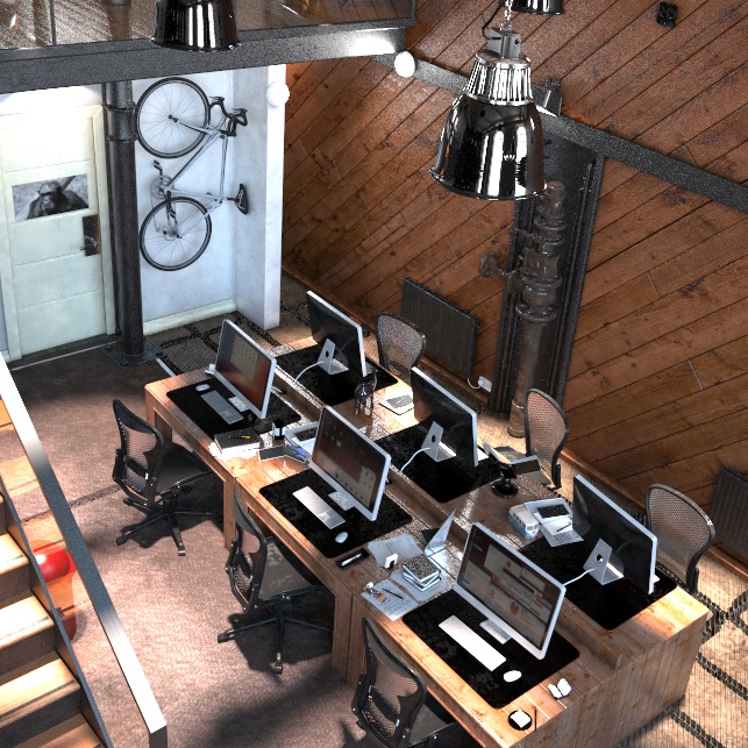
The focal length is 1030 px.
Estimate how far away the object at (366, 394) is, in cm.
789.9
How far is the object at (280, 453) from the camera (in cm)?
726.6
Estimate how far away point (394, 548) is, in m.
6.565
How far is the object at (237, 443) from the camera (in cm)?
731.0
